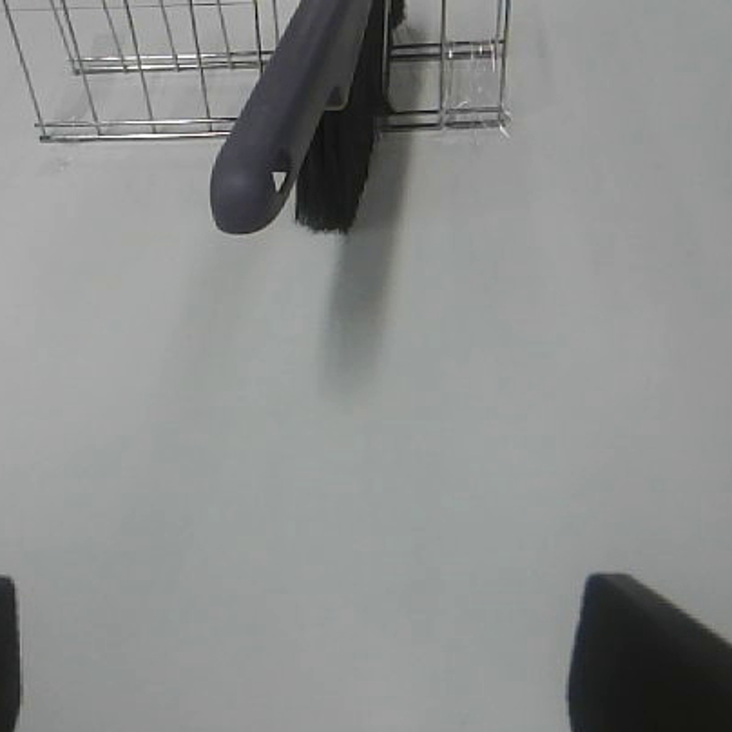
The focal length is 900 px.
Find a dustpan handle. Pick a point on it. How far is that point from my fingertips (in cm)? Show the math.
Where the fingertips would meet: pixel (297, 639), depth ≈ 12.0 cm
Dustpan handle: pixel (305, 80), depth ≈ 36.4 cm
Forward = object depth − fingertip depth = 36.4 − 12.0 = 24.4 cm
Right of the fingertips ≈ 0.4 cm
Down from the fingertips ≈ -16.0 cm
Distance = √(forward² + right² + down²) = √(24.4² + 0.4² + (-16.0)²) = 29.2 cm
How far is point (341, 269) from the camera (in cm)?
49.1
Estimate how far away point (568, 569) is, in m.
0.37
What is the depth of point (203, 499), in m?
0.40
